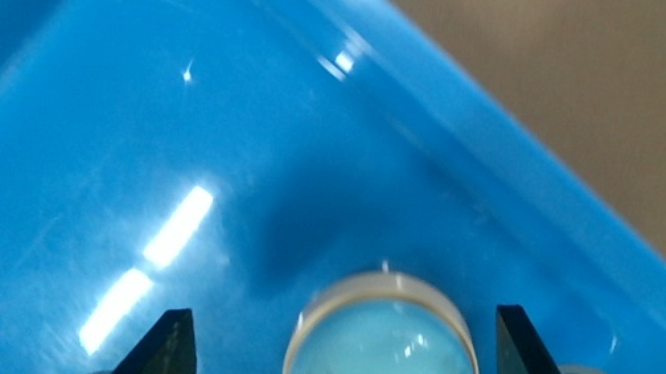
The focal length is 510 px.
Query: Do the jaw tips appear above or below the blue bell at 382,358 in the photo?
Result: above
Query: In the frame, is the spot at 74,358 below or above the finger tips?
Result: below
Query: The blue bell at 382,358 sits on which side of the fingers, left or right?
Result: right
